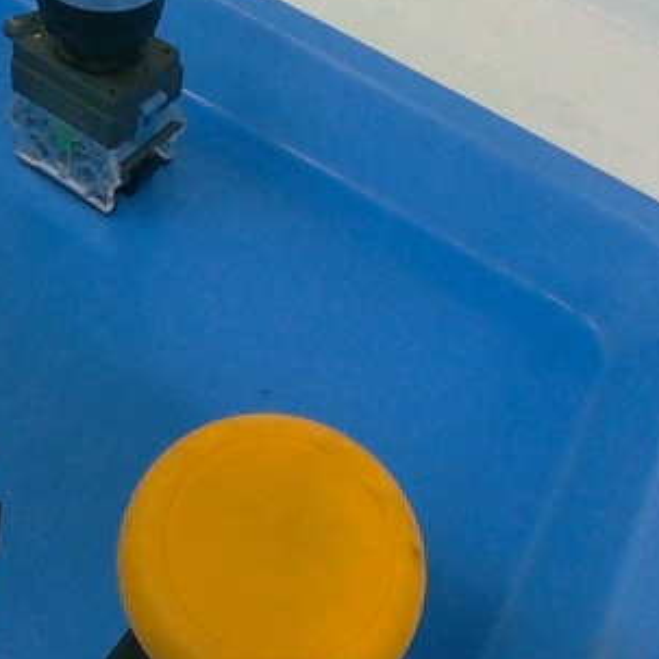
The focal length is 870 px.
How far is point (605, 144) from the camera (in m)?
0.292
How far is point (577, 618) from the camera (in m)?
0.163
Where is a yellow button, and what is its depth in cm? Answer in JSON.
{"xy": [272, 568], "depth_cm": 10.2}
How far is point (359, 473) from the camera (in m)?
0.111
